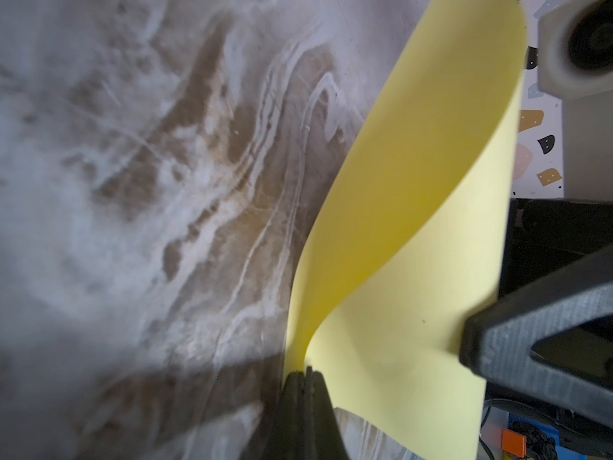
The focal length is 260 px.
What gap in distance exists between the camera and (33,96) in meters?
0.049

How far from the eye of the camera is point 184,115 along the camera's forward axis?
0.229 ft

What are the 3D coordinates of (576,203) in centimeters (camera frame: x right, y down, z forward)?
(11.1, -1.0, 10.8)

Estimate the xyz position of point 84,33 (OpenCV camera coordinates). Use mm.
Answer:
(-47, -39, 55)

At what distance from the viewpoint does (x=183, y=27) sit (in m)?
0.071

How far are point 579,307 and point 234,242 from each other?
9.6 centimetres

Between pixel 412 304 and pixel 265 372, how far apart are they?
0.173ft

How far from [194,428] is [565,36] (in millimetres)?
179

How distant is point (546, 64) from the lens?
109 mm

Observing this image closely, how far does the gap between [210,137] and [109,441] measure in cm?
7.3

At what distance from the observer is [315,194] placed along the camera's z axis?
10.9cm

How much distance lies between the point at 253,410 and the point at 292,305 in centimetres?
3.4

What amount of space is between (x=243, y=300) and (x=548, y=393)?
3.63 inches

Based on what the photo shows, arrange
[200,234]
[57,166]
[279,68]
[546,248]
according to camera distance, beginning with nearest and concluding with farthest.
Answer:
[57,166] → [200,234] → [279,68] → [546,248]

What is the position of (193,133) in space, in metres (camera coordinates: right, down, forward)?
(-0.031, -0.025, 0.072)

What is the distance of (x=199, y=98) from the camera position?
73mm

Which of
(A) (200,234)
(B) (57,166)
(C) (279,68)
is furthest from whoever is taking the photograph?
(C) (279,68)

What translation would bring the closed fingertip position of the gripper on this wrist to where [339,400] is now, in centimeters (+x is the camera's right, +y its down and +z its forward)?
(1.3, 0.6, 0.1)

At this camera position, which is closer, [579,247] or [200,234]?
[200,234]

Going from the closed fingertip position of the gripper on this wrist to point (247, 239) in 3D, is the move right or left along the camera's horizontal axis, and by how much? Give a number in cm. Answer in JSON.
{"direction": "left", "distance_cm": 1.8}

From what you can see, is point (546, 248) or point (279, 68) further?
point (546, 248)

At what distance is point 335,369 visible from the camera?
0.292 ft

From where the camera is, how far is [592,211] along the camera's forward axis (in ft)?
0.338

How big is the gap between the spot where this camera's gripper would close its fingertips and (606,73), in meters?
0.152

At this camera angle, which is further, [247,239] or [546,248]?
[546,248]

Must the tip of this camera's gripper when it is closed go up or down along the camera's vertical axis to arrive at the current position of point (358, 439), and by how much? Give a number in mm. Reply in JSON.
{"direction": "down", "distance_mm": 45}

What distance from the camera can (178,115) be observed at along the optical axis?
0.226 ft
